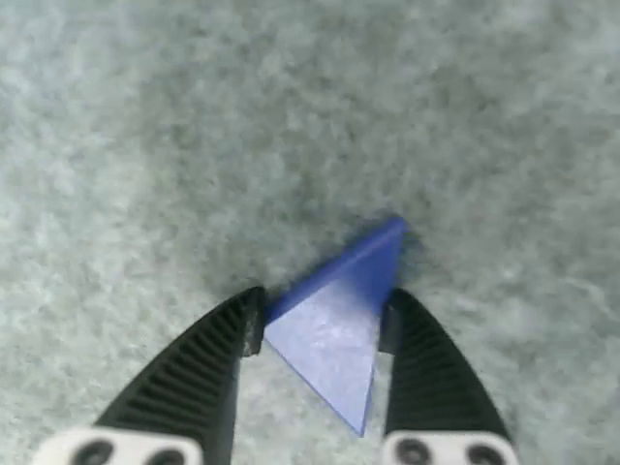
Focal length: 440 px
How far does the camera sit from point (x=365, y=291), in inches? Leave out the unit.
4.2
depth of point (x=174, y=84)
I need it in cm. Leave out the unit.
10.6
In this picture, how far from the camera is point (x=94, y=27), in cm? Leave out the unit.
10.5
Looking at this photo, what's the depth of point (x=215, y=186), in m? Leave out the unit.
0.112
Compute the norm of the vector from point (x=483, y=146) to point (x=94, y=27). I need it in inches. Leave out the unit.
3.7
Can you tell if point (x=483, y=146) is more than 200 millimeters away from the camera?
no
